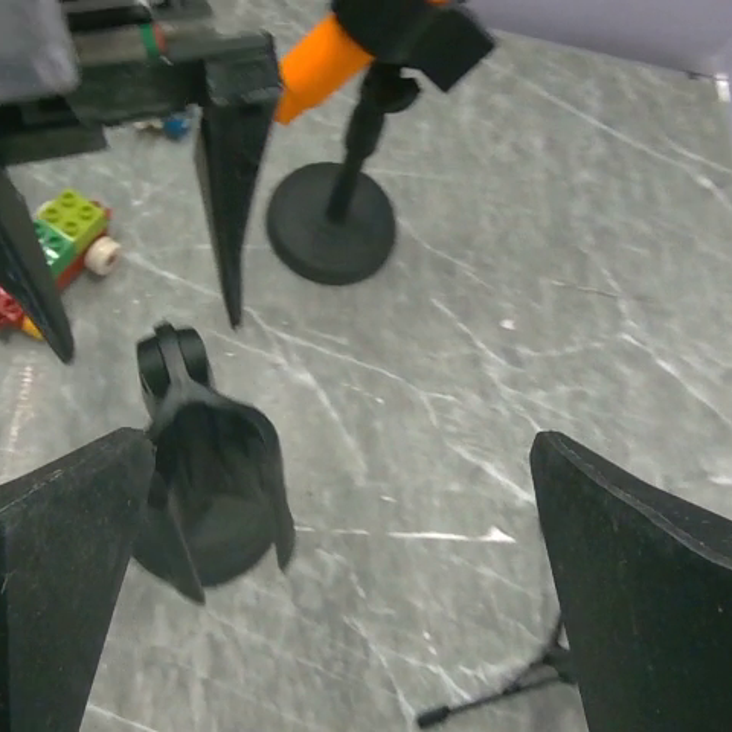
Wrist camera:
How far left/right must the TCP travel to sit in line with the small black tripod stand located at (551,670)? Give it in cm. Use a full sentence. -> The side-to-side move that centers the gripper on the small black tripod stand located at (551,670) is 14.2 cm right.
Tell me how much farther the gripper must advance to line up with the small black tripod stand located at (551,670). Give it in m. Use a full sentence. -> The gripper's remaining advance to be level with the small black tripod stand located at (551,670) is 0.056 m.
